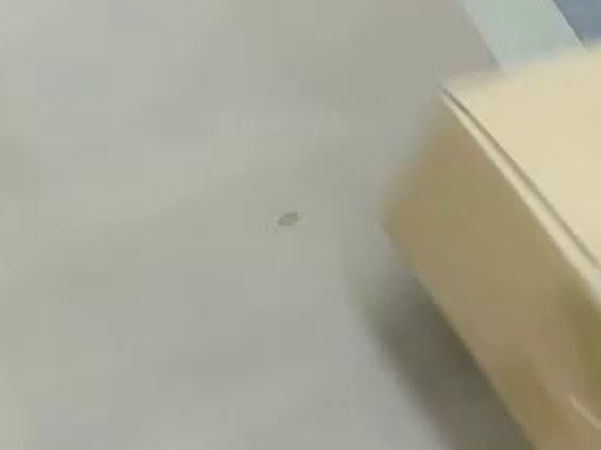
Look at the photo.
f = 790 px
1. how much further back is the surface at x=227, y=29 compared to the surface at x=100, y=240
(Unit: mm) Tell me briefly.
106 millimeters more distance.
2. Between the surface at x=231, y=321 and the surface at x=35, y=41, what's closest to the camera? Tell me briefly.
The nearer one is the surface at x=231, y=321.
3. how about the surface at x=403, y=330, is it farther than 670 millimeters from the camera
No.
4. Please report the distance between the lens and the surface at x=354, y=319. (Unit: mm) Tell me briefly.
Somewhere near 499 millimeters.
